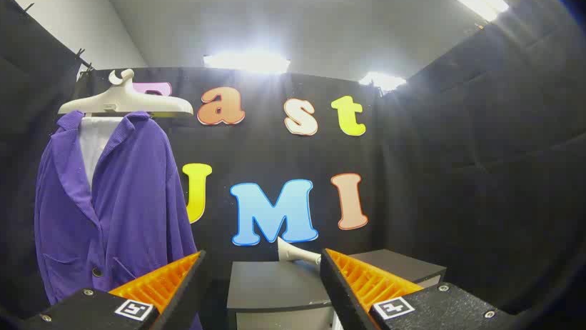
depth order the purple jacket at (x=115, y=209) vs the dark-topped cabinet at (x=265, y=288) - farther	the dark-topped cabinet
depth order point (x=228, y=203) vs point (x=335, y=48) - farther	point (x=335, y=48)
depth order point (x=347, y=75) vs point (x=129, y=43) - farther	point (x=347, y=75)
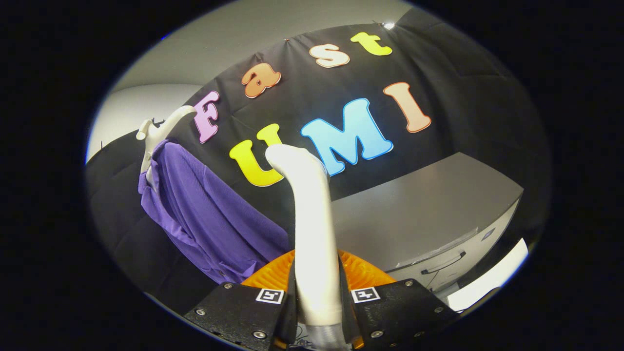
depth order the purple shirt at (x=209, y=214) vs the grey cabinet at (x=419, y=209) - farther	the grey cabinet
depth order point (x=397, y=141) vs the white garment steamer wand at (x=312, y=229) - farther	point (x=397, y=141)
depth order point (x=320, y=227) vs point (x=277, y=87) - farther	point (x=277, y=87)
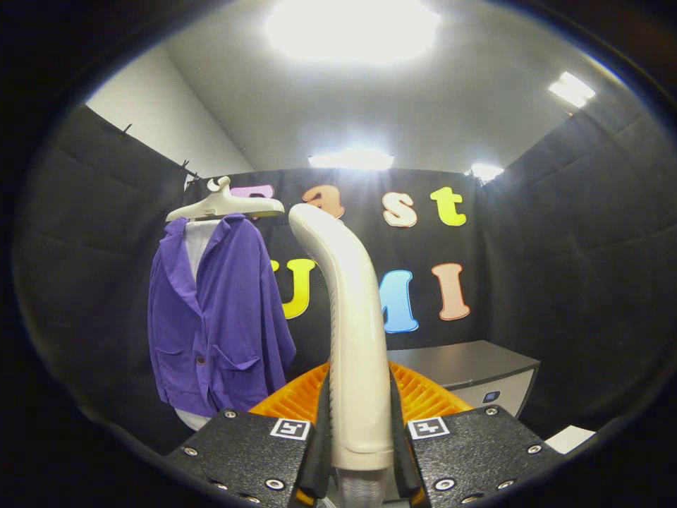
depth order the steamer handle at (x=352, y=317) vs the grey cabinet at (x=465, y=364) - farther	the grey cabinet
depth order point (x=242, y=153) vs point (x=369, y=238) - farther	point (x=242, y=153)
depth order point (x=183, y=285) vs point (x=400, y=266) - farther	point (x=400, y=266)
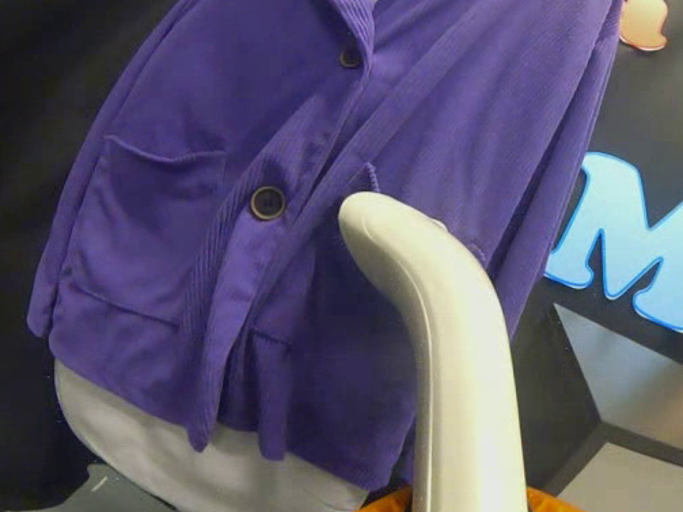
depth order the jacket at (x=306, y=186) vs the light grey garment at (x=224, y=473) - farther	the light grey garment
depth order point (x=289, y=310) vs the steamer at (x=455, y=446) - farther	point (x=289, y=310)
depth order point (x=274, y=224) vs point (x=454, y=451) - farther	point (x=274, y=224)
